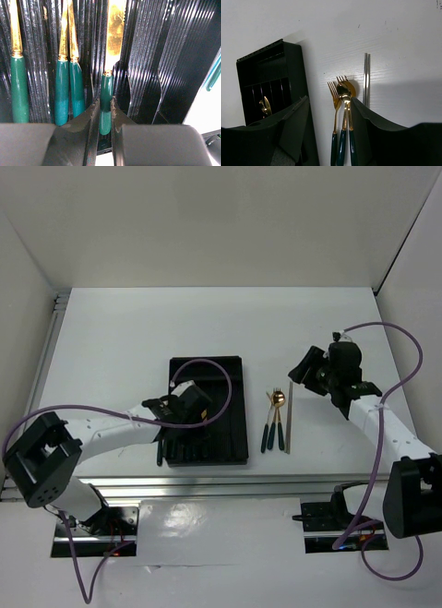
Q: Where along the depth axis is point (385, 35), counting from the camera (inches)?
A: 8.9 in
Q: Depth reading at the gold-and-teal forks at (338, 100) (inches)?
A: 10.8 in
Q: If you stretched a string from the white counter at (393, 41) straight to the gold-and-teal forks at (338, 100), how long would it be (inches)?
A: 5.8 in
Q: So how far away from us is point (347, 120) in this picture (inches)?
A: 10.8 in
